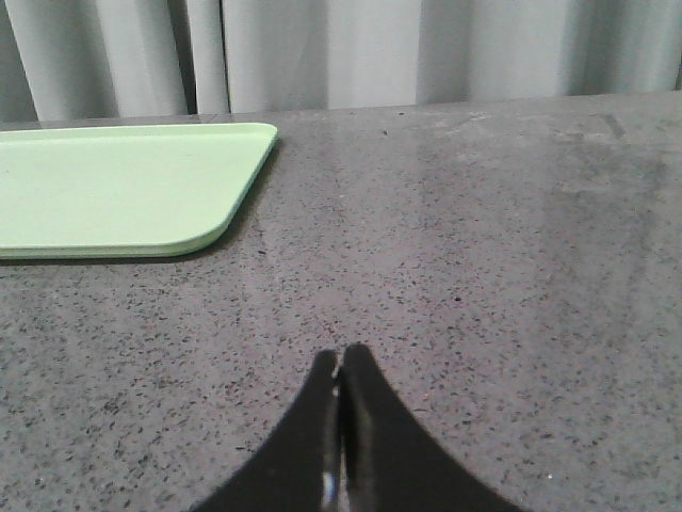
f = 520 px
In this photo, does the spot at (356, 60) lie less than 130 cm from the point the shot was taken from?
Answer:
yes
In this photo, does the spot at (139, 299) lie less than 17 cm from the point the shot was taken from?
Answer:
no
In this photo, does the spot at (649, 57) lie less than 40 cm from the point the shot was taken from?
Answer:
no
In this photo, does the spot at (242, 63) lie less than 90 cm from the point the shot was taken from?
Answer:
yes
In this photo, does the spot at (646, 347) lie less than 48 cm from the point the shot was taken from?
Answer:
yes
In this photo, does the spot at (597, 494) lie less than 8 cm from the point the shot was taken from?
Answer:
no
